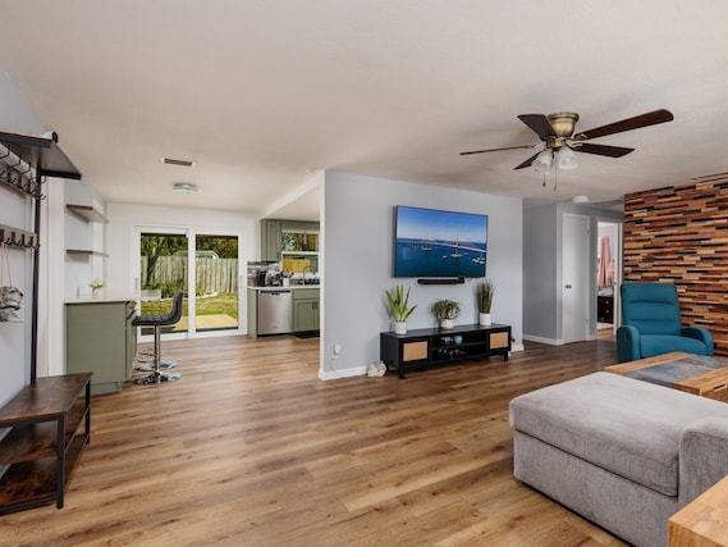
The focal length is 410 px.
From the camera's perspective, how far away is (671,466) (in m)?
1.55

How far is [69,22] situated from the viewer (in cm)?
177

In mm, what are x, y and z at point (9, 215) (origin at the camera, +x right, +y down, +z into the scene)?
(-1946, -316, 2243)

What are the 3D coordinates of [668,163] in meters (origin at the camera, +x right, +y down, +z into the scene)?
(2.97, -1.07, 3.93)

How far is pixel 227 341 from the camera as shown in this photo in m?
6.53

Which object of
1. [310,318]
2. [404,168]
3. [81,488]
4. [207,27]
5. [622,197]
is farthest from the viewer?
[310,318]

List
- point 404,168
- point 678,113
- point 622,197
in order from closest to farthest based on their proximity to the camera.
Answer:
point 678,113
point 404,168
point 622,197

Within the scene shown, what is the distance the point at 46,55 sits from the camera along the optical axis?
2.04m

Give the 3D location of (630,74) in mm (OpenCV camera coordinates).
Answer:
(1428, -1064, 2162)

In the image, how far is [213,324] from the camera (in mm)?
7174

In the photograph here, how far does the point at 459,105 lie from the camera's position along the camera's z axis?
2.60m

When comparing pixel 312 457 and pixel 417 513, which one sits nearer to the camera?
pixel 417 513

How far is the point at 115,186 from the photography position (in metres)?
5.14

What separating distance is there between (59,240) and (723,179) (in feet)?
22.4

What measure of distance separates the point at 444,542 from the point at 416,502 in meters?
0.31

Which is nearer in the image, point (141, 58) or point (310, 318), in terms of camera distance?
point (141, 58)

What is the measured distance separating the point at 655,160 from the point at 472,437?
317 cm

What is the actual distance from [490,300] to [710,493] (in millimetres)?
4438

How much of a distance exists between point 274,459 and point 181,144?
2616mm

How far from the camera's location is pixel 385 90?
2399 mm

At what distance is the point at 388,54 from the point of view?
200 cm

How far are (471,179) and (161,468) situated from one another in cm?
405

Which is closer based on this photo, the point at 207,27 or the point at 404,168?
the point at 207,27
